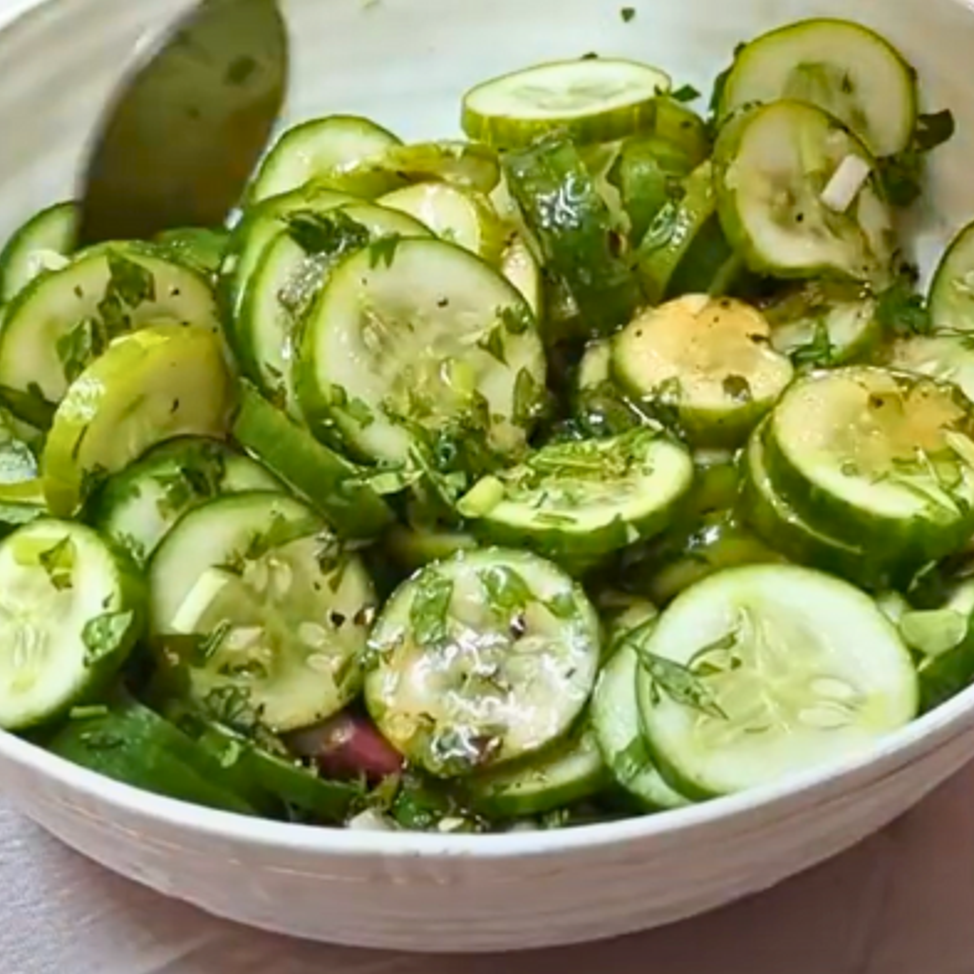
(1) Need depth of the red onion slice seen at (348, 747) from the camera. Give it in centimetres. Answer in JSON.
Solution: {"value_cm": 45.6}
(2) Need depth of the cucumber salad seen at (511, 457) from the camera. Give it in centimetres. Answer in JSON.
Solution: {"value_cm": 48.4}
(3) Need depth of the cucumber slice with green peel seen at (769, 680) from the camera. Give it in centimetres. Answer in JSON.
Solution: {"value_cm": 43.0}
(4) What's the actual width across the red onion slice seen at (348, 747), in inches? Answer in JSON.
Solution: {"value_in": 0.4}
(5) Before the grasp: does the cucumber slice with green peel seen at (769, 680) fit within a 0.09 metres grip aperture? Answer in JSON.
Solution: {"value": true}
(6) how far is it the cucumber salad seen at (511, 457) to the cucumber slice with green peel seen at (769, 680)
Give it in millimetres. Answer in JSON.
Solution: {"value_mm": 73}
